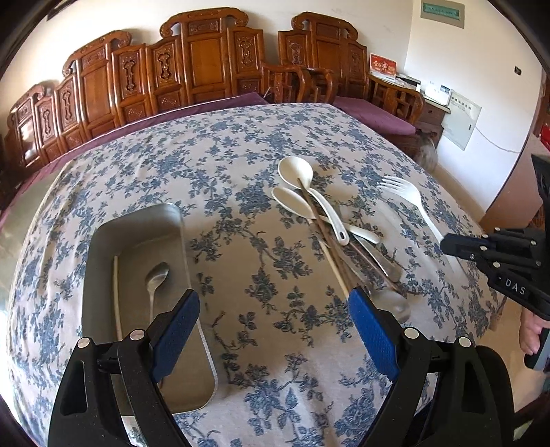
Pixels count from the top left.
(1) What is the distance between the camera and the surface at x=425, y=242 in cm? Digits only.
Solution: 26.5
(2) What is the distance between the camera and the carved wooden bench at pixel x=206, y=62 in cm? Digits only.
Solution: 87.4
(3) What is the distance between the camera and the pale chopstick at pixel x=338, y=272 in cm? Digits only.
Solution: 22.9
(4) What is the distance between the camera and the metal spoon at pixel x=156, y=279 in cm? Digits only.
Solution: 20.5
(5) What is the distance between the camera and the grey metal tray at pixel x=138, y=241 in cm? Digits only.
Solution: 23.3
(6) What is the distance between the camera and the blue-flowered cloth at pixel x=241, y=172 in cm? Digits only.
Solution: 34.6
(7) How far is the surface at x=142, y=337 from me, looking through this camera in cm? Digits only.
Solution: 6.6
